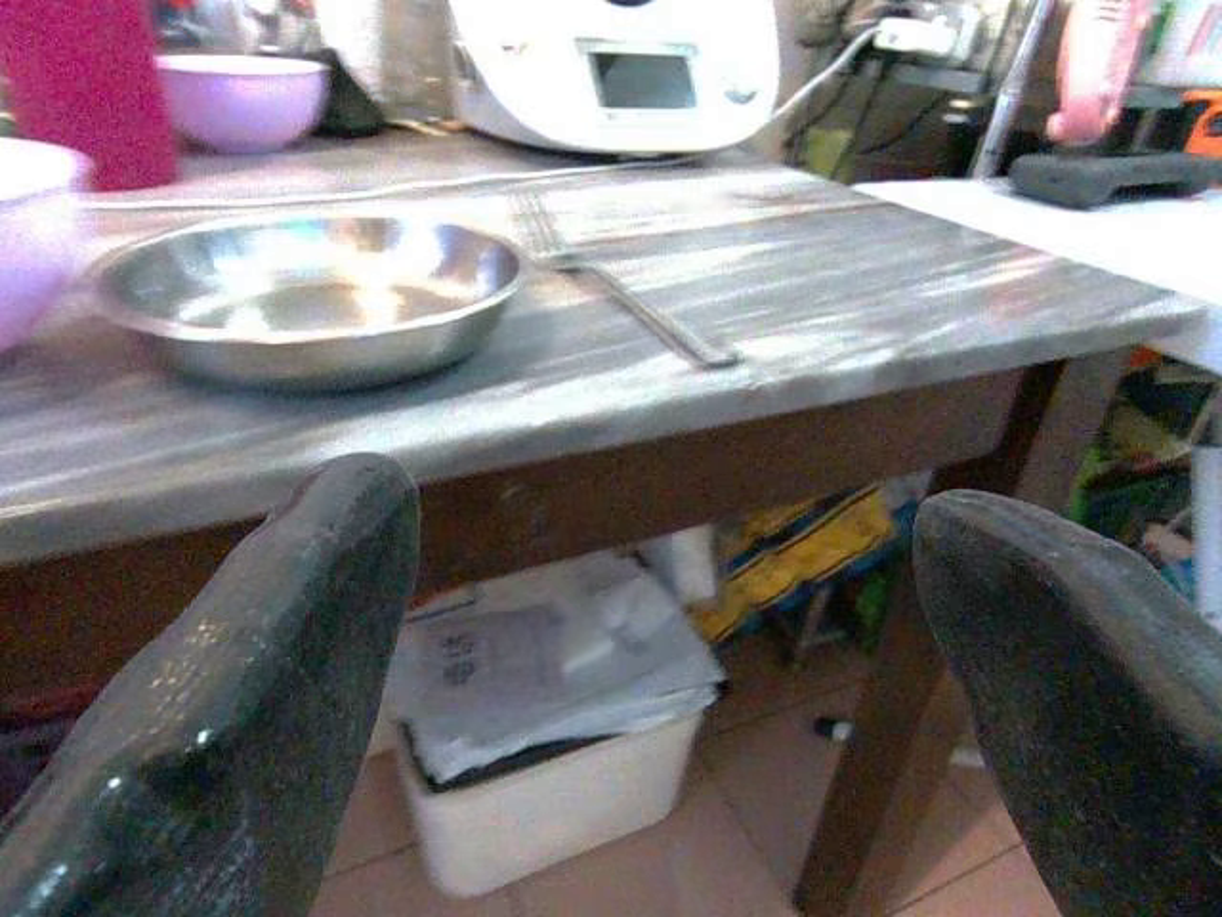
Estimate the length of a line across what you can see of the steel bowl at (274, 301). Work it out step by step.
True size ≈ 14.3 cm
Endpoints: (96, 301), (505, 301)
Apparent size = 505 − 96 = 409 px
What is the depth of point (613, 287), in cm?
40.2
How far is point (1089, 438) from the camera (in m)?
0.49
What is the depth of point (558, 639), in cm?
81.0
